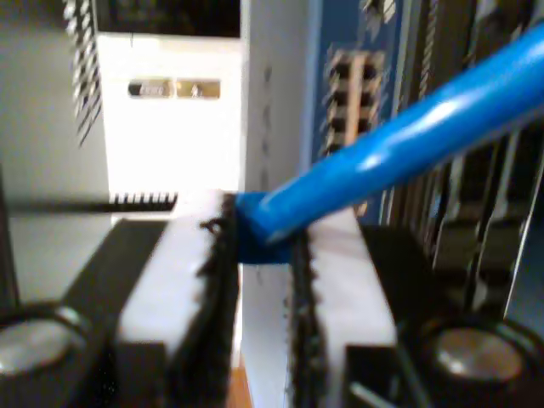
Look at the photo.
Question: Camera distance of point (482,267)? Reply in plain English.
Answer: Depth: 30.2cm.

Question: how far behind point (462,24), depth-wise, is point (498,265)? Reply in plain English.
Answer: That's about 5.6cm.

Question: Can you tell how far point (161,26) is from the camera? Reply in plain English.
Answer: 245.5cm, roughly.

Question: What distance separates point (453,194) from the camera? Reply in plain English.
Answer: Close to 28.1cm.

Question: From the camera's point of view, which is nearer: point (39,117) or point (172,111)? Reply in plain English.
Answer: Closer: point (39,117)

Question: how far is point (482,267) from point (498,265) in real life
Reply in plain English.
Answer: 1.0cm or so.

